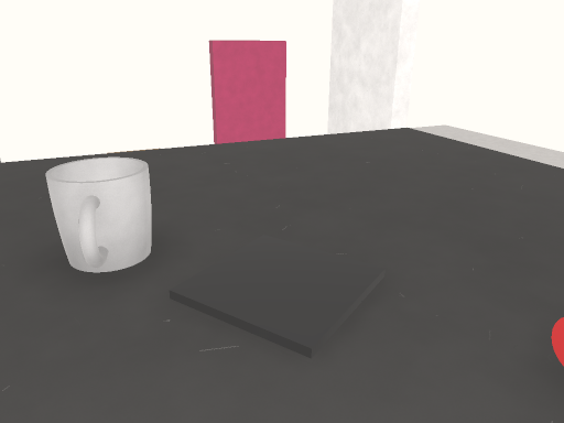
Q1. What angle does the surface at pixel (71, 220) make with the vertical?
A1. 3°.

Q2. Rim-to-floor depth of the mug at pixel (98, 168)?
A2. 0.067 m.

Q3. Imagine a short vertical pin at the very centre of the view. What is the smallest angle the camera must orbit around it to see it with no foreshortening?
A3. 21°.

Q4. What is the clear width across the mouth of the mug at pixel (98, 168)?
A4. 0.065 m.

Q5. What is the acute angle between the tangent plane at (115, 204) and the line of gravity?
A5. 1°.

